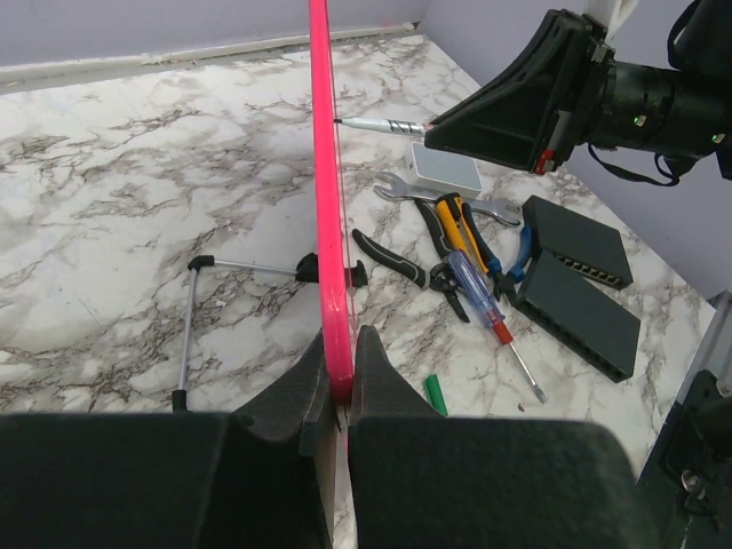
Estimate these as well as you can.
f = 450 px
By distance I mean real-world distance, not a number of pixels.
how far is it point 264,253 to point 178,58
Use a full sentence.
A straight line from point 264,253 to point 178,58 would be 31.2 cm long.

how far is it point 644,253 to point 413,217
Use a full sentence.
A straight line from point 644,253 to point 413,217 would be 42.5 cm long.

how far is it point 418,236 to point 499,257
Use a full sentence.
A straight line from point 418,236 to point 499,257 would be 11.7 cm long.

Next: point 499,257 or point 432,89, which is closer to the camera? Use a full sentence.
In the depth comparison of point 499,257 and point 432,89, the closer one is point 499,257.

Point 418,236 vs point 264,253: is the first one farther from the camera? Return a boolean.
true

Which is more close to camera, point 644,253 or point 413,217? Use a full sentence.
Point 644,253 and point 413,217 differ in depth, and the closer of them is point 413,217.

From this vantage point, how far off is point 178,58? Use a full sentence.
The depth of point 178,58 is 56.8 cm.

